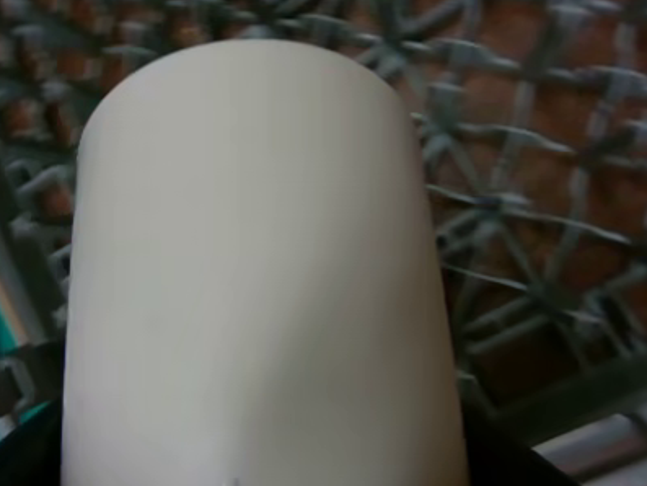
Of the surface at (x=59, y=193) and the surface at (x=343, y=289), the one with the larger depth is the surface at (x=59, y=193).
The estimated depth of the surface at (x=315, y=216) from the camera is 71 mm.
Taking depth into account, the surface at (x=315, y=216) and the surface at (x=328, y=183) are 6 mm apart.
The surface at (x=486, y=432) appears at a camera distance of 91 mm.
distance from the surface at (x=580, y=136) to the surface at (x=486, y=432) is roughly 238 mm
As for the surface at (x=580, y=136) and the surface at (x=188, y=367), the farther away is the surface at (x=580, y=136).
